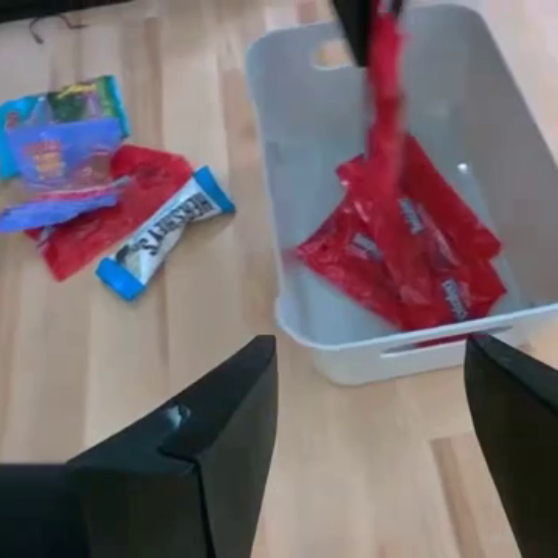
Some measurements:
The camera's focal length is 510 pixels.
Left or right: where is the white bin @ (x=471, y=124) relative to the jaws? Right
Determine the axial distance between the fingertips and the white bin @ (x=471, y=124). 23.6 cm
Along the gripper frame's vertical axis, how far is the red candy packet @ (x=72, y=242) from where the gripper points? Down 3.7 cm
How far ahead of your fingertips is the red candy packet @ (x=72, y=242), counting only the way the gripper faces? 20.7 cm
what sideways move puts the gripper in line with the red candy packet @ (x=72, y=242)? Left 17.7 cm
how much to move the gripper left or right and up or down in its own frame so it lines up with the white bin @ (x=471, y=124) Right 7.5 cm, up 3.2 cm
